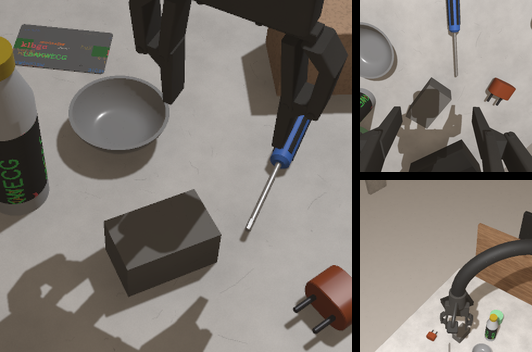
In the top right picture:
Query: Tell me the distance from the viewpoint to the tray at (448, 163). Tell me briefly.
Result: The z-distance from the camera to the tray at (448, 163) is 32.9 centimeters.
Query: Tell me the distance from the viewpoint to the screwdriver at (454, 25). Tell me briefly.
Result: The z-distance from the camera to the screwdriver at (454, 25) is 20.7 centimeters.
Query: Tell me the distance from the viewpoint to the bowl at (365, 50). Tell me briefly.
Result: The z-distance from the camera to the bowl at (365, 50) is 23.3 centimeters.
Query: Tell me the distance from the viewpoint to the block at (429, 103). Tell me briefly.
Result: The z-distance from the camera to the block at (429, 103) is 23.2 centimeters.
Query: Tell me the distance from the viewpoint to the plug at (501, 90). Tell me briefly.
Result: The z-distance from the camera to the plug at (501, 90) is 23.6 centimeters.
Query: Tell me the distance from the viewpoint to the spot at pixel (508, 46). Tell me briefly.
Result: The z-distance from the camera to the spot at pixel (508, 46) is 23.6 centimeters.
